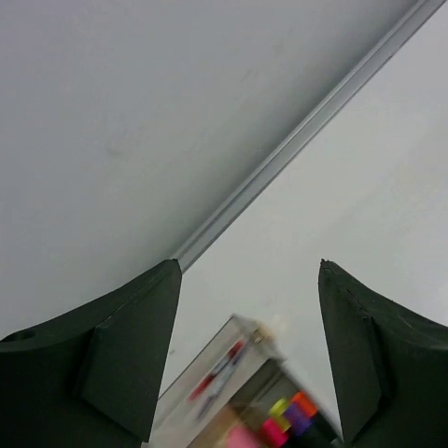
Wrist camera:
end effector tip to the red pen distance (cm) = 43
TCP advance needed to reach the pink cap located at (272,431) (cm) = 1
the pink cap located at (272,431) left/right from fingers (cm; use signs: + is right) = 2
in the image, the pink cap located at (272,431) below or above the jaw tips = below
